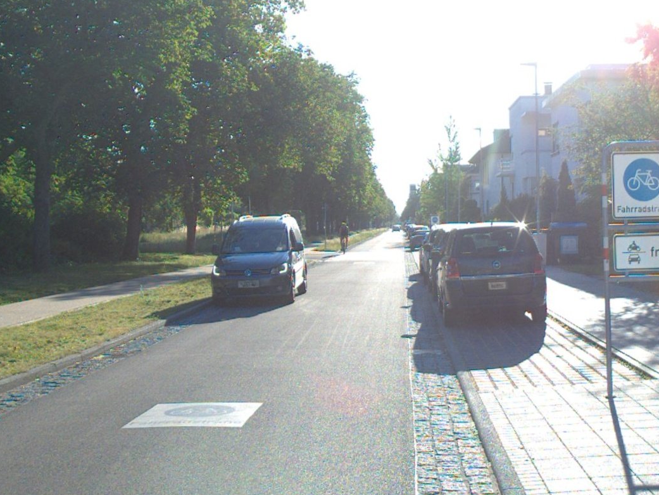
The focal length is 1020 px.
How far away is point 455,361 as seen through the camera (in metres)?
12.7

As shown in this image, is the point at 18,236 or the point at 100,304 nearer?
the point at 100,304

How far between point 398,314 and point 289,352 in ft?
18.5

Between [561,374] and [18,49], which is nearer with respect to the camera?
[561,374]

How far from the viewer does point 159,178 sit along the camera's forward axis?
4057 cm

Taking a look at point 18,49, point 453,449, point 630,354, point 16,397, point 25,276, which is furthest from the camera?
point 25,276

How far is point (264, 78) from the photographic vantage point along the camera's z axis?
44544 millimetres

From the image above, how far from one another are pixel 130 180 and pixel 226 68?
16.7 ft

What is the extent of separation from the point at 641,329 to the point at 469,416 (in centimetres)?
624

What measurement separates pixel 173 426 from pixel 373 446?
1774 mm

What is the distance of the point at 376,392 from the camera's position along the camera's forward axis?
10.1 meters

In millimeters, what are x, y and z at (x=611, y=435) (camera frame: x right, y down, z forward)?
(2120, 1349, 7548)

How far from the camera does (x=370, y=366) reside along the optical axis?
40.7 ft

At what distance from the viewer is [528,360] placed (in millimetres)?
12179

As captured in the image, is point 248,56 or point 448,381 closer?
point 448,381

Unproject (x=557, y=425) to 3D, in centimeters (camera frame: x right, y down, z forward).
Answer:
(183, 136, 809)

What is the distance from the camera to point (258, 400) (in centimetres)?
982

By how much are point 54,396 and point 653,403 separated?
5.84m

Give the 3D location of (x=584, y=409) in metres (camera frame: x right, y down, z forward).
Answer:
(2.19, 1.33, 8.64)

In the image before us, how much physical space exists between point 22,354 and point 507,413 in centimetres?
739

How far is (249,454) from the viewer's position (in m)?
7.40

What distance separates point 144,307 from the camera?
68.4 ft

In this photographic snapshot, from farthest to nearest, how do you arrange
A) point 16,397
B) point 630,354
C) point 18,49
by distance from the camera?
point 18,49, point 630,354, point 16,397
